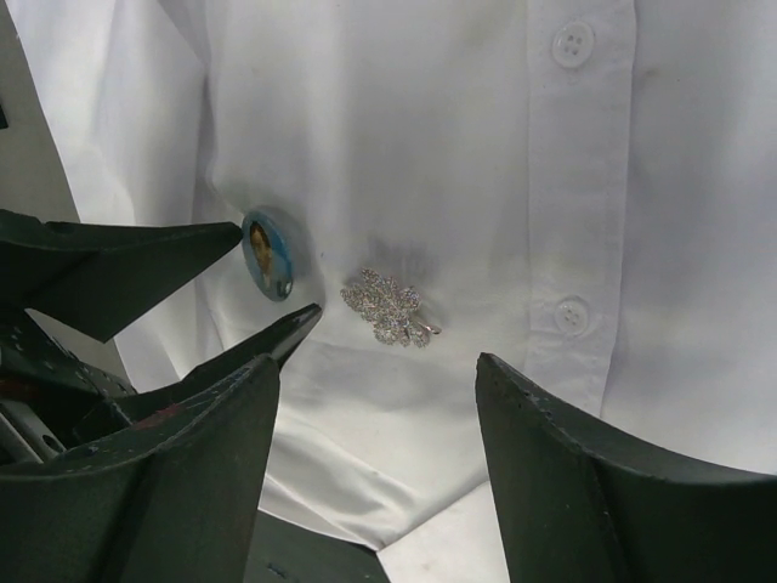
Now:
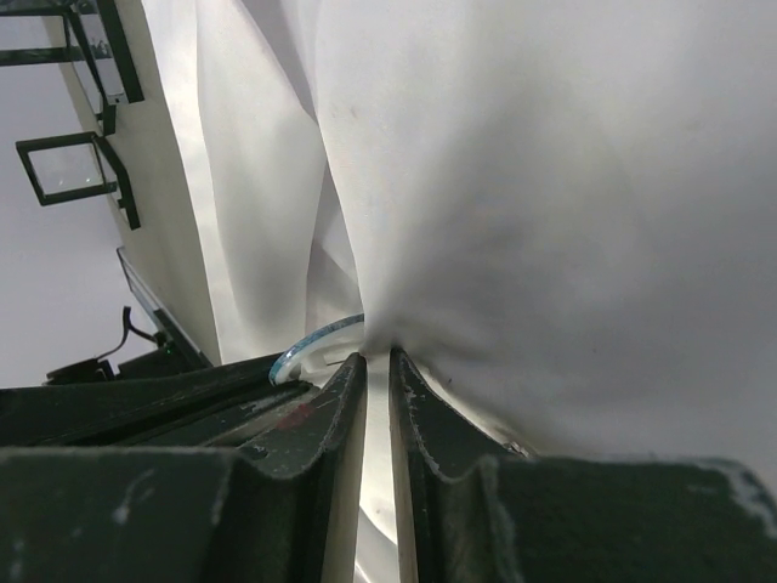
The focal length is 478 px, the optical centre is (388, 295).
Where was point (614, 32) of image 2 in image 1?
[368, 23]
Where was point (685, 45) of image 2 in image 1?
[395, 26]
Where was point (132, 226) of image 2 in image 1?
out of view
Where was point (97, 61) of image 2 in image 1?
out of view
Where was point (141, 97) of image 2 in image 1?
[3, 125]
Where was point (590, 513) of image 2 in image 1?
on the gripper
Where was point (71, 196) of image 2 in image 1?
out of view
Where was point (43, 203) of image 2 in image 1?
out of view
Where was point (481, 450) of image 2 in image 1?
on the gripper
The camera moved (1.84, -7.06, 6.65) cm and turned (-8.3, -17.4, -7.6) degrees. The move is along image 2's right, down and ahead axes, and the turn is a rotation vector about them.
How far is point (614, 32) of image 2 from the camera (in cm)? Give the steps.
Match in image 1: (368, 23)
Lens distortion: small
Corrected for the turn = (368, 23) rotated by (8.3, 17.4, 7.6) degrees = (570, -85)
Disparity in y = -85 − 32 = -117 px
Pixels from centre = -85 − 295 = -380 px
Depth = (focal length × move down − pixels from centre × move ahead) ÷ disparity = (478 × (-7.06) − (-380) × 6.65) ÷ (-117) = (-3374.68 − (-2527)) ÷ (-117) = -847.68 ÷ (-117) = 7.2 cm
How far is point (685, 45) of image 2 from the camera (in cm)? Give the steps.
Match in image 1: (395, 26)
Lens distortion: small
Corrected for the turn = (395, 26) rotated by (8.3, 17.4, 7.6) degrees = (603, -83)
Disparity in y = -83 − 45 = -128 px
Pixels from centre = -83 − 295 = -378 px
Depth = (focal length × move down − pixels from centre × move ahead) ÷ disparity = (478 × (-7.06) − (-378) × 6.65) ÷ (-128) = (-3374.68 − (-2513.7)) ÷ (-128) = -860.98 ÷ (-128) = 6.7 cm
